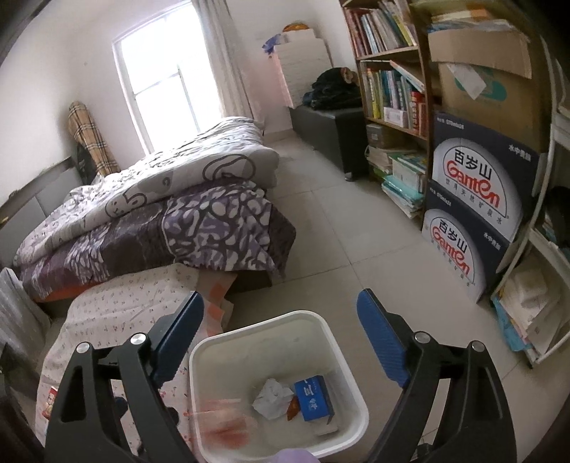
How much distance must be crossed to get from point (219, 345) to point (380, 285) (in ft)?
1.663

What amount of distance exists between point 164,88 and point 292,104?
1557 mm

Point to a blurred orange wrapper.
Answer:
(224,424)

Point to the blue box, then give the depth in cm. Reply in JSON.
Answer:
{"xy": [314, 395], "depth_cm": 38.4}

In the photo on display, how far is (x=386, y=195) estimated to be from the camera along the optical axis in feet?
3.221

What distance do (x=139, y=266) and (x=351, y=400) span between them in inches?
23.62

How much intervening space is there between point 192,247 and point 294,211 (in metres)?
0.626

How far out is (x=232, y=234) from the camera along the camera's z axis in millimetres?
507

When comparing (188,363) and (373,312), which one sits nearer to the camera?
(373,312)

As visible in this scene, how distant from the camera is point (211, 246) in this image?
1.666 feet

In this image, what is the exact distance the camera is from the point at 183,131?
2202 mm

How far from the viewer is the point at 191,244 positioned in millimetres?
516

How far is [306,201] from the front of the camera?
1.105 metres

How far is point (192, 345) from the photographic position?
12.52 inches

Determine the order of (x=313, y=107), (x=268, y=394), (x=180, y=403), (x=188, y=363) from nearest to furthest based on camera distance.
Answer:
1. (x=180, y=403)
2. (x=188, y=363)
3. (x=268, y=394)
4. (x=313, y=107)

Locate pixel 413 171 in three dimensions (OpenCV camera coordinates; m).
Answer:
(0.489, -0.237, 0.681)

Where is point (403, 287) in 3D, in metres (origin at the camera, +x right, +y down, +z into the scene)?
(0.376, 0.156, 0.585)

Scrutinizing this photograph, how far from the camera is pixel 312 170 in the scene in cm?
140.0
